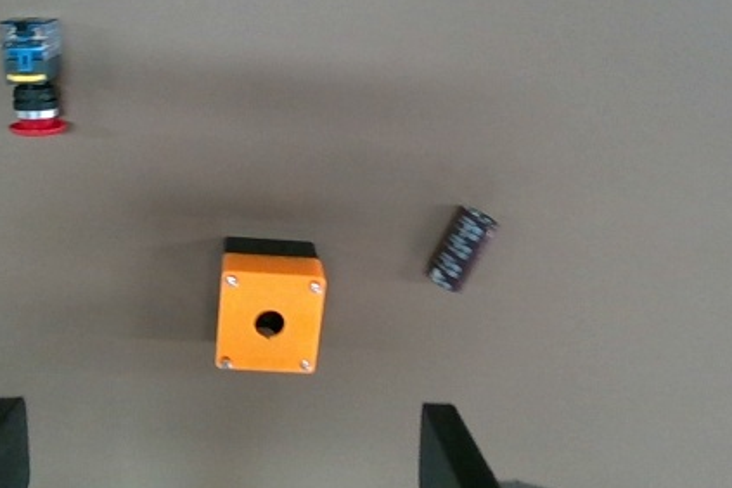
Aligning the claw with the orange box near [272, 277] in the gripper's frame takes 12 millimeters right and 46 millimeters down.
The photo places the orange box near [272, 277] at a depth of 466 millimeters.
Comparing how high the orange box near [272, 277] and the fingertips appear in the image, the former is higher.
